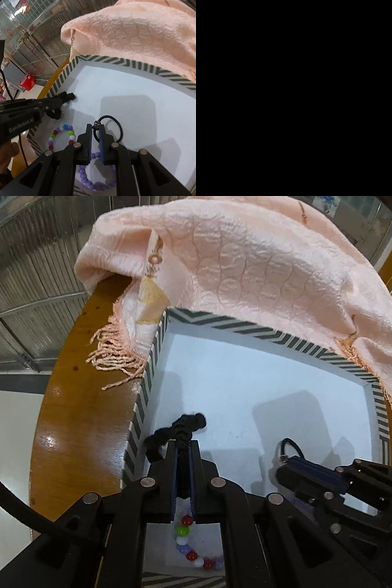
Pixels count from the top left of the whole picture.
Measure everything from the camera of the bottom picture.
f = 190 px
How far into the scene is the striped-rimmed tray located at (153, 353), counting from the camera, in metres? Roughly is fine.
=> approximately 0.13m
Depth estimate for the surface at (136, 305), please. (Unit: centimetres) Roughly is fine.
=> approximately 18cm
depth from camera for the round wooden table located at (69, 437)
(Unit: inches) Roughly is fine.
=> approximately 5in
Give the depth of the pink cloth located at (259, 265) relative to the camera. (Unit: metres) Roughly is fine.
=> approximately 0.16m
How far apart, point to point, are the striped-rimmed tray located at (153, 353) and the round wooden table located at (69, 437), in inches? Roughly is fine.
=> approximately 4in
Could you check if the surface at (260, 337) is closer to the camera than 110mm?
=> no
